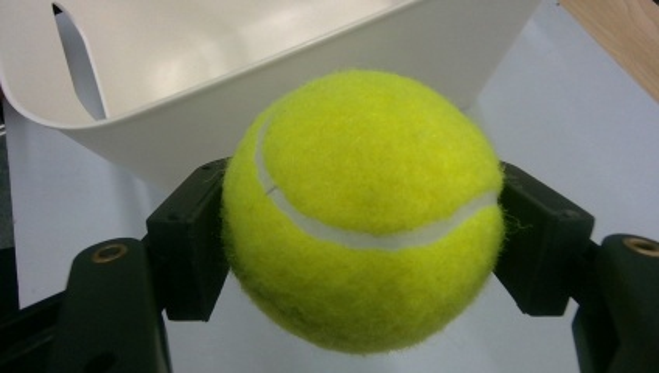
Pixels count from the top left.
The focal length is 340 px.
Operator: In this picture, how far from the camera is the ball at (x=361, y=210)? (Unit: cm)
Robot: The distance from the camera to the ball at (x=361, y=210) is 6.5 centimeters.
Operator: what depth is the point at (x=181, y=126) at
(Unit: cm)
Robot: The z-distance from the camera to the point at (x=181, y=126) is 12.7 centimeters.
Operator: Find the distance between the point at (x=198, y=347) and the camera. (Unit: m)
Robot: Seen from the camera, the point at (x=198, y=347) lies at a depth of 0.221 meters.
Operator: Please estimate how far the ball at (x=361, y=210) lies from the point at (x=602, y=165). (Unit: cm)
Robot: The straight-line distance between the ball at (x=361, y=210) and the point at (x=602, y=165) is 27.3 centimeters.
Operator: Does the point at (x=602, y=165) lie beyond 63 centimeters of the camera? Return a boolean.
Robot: False
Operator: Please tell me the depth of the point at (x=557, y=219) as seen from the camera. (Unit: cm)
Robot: In this image, the depth of the point at (x=557, y=219) is roughly 6.9 centimeters.
